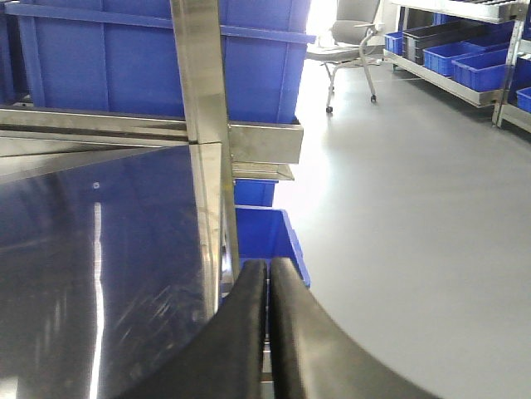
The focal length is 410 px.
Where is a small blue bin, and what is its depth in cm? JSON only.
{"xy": [479, 72], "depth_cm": 290.3}
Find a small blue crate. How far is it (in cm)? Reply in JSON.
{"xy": [437, 57], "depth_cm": 346.0}
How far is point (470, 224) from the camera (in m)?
1.86
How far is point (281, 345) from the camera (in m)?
0.08
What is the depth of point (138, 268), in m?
0.39
